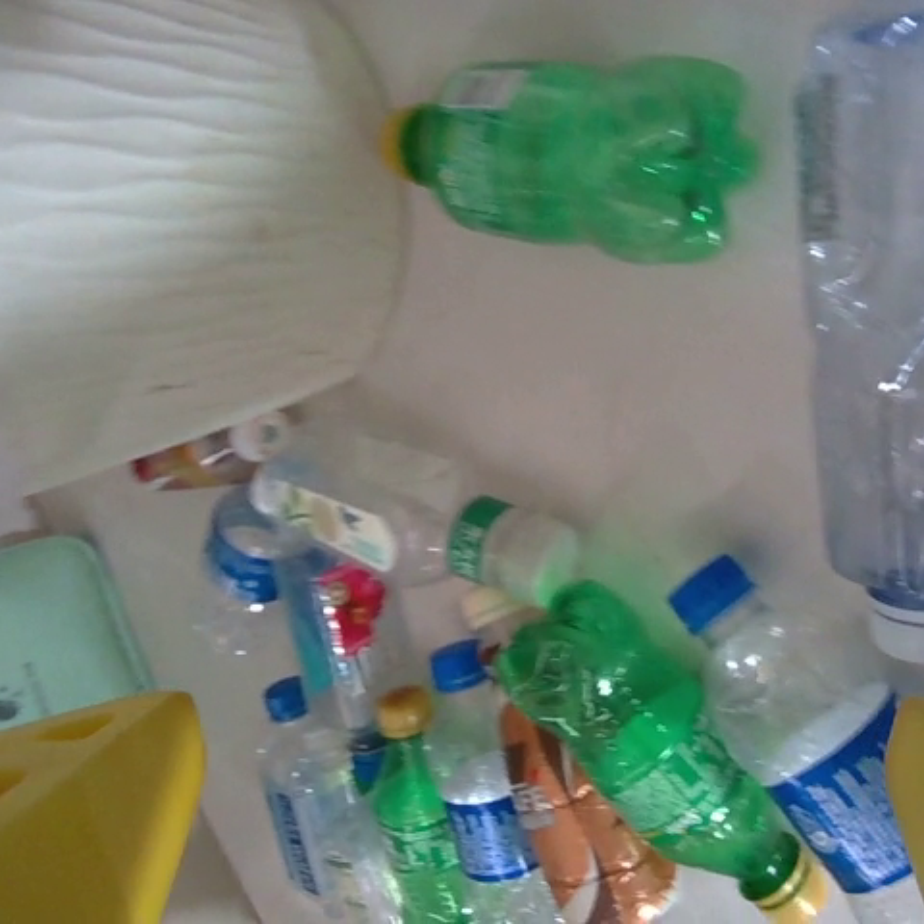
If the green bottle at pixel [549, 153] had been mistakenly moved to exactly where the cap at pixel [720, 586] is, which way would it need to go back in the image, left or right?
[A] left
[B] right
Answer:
A
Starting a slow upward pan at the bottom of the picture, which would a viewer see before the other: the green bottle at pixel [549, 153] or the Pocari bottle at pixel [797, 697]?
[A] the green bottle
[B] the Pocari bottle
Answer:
B
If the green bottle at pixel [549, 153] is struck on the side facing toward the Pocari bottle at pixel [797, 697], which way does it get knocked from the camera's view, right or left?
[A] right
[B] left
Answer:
B
